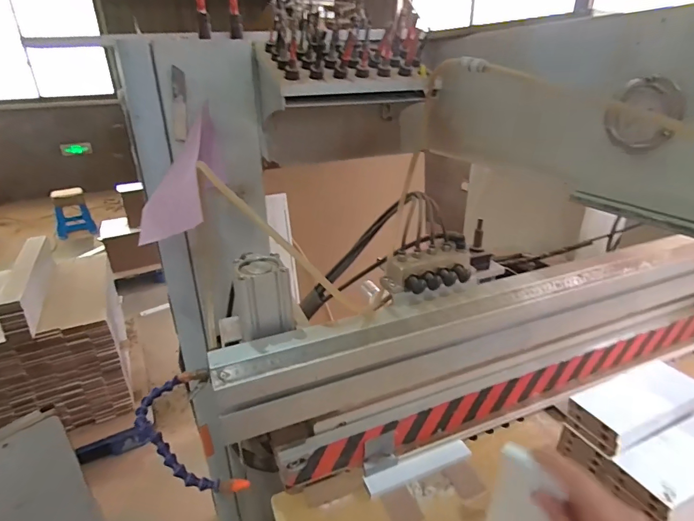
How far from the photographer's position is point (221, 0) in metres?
0.619

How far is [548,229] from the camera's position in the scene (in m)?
1.049

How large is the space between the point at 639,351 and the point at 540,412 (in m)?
0.250

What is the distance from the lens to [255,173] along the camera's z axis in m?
0.681

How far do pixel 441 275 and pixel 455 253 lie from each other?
0.172ft

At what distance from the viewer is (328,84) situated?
541mm

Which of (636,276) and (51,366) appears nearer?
(636,276)

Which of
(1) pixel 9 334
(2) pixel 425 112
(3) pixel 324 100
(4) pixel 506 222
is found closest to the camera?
(3) pixel 324 100

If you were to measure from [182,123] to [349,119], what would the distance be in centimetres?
29.0

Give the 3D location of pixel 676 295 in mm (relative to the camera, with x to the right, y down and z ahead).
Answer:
(592, 62, 750)

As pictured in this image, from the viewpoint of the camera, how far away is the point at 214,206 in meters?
0.671

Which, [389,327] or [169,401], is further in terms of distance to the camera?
[169,401]

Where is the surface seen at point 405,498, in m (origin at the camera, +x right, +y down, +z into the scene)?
(0.079, 0.324, 0.560)

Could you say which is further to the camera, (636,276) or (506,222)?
(506,222)

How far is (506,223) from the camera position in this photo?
1149 millimetres

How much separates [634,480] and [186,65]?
2.409 ft

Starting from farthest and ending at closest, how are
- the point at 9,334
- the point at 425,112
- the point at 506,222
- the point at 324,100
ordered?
the point at 9,334 → the point at 506,222 → the point at 425,112 → the point at 324,100

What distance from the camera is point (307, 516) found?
0.534 metres

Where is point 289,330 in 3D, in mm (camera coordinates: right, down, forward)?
(-74, 89, 514)

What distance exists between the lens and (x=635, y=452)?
18.02 inches

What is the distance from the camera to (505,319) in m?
0.579

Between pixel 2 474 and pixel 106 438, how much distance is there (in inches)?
48.90

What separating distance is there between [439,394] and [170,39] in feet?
2.095
